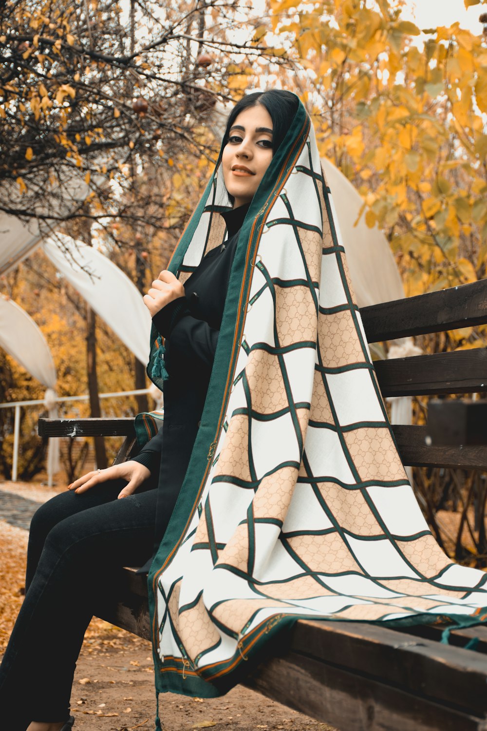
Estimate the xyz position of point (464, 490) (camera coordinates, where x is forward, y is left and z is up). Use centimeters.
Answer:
(559, -177, -100)

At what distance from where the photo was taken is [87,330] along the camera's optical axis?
452 inches

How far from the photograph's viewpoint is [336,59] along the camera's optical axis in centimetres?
362

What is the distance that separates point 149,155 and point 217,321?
9.81 ft

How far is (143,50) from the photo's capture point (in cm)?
368

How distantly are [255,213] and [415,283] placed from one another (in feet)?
9.94

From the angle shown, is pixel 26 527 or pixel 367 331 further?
pixel 26 527

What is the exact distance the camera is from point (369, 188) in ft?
19.8

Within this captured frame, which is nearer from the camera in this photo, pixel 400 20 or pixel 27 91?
pixel 400 20

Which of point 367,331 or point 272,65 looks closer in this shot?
point 367,331

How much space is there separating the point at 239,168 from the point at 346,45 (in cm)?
191

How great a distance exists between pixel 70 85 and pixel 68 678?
10.7 ft

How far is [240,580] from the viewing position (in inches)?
52.3

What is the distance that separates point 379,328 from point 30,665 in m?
1.30

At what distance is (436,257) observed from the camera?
465cm

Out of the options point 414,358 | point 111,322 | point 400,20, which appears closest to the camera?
point 414,358

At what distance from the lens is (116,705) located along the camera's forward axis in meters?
2.62

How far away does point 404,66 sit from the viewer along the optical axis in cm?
687

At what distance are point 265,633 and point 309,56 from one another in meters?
7.62

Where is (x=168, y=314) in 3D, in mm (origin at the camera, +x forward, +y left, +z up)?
(1838, 197, 135)

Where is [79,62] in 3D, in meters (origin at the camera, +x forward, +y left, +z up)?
(3.77, 0.88, 1.63)

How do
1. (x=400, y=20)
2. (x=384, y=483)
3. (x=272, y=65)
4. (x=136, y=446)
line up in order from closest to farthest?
1. (x=384, y=483)
2. (x=136, y=446)
3. (x=400, y=20)
4. (x=272, y=65)

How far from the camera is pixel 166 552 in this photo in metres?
1.59
